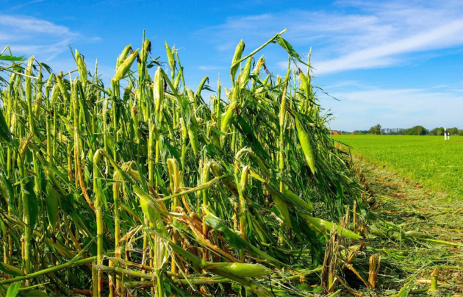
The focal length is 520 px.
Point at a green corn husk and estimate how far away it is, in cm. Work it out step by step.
Location: (240, 269)
Endpoints: (206, 266), (271, 272)
Span in pixels = √((271 - 206)² + (272 - 266)²) = 65 px
Actual span ≈ 25.0 cm
Distance = focal length · actual span / span in pixels = 520 · 25.0 / 65 = 200.0 cm
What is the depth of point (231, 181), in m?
2.390
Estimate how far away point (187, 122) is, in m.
2.443
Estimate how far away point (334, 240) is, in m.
2.344
